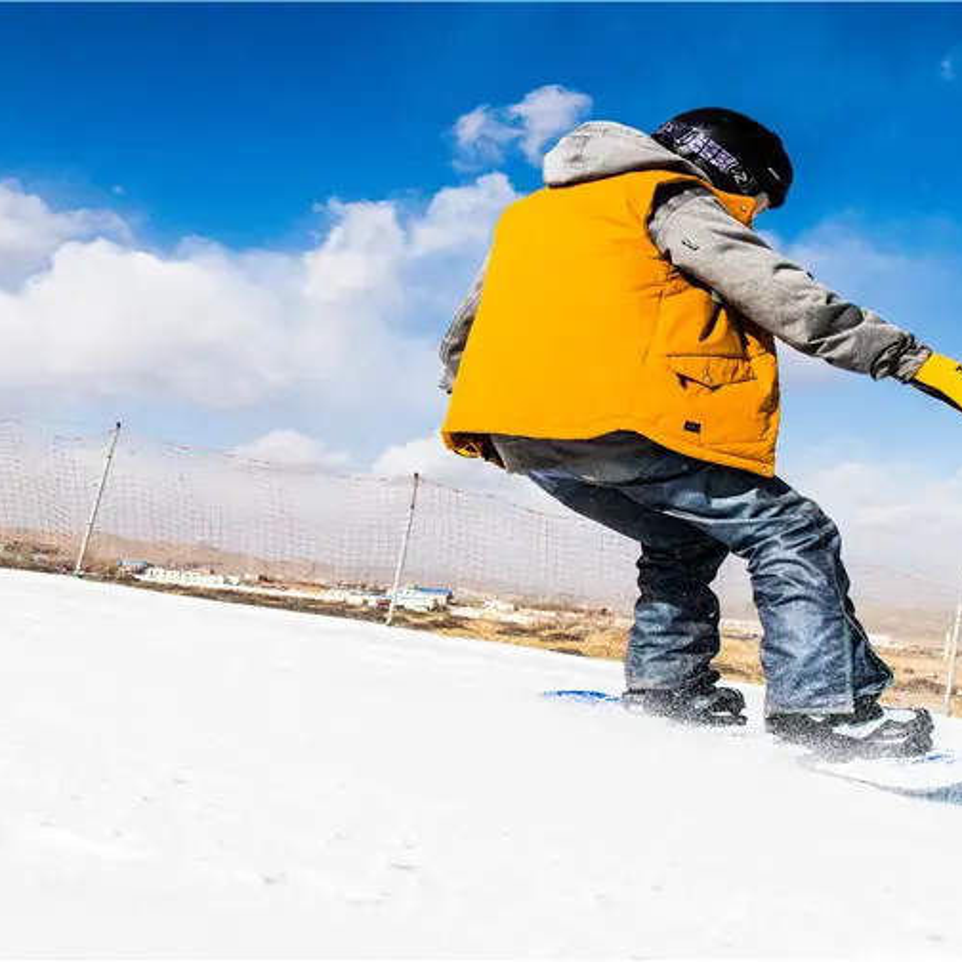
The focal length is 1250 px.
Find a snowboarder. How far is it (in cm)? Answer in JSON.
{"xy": [688, 411], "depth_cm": 231.1}
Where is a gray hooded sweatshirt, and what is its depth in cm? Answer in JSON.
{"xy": [709, 270], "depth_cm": 238.4}
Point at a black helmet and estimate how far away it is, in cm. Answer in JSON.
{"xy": [731, 151], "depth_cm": 267.2}
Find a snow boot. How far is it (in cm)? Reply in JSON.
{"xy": [857, 731], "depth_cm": 227.3}
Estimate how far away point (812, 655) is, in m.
2.340
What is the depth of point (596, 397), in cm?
232.9
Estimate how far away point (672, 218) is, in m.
2.439
